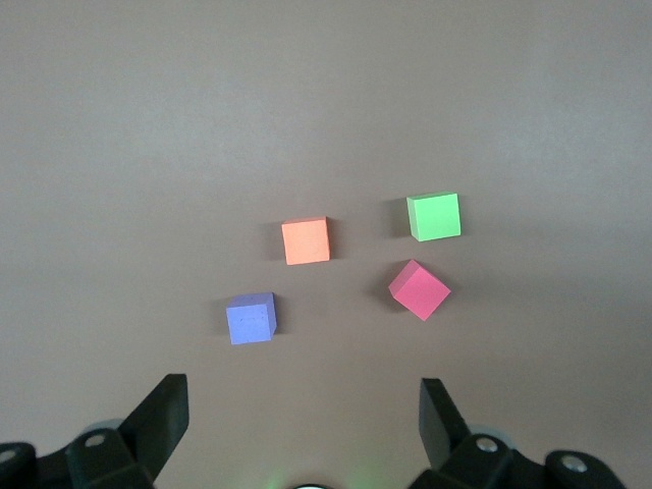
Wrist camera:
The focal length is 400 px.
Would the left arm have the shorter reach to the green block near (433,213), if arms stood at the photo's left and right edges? no
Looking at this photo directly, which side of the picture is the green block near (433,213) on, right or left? right
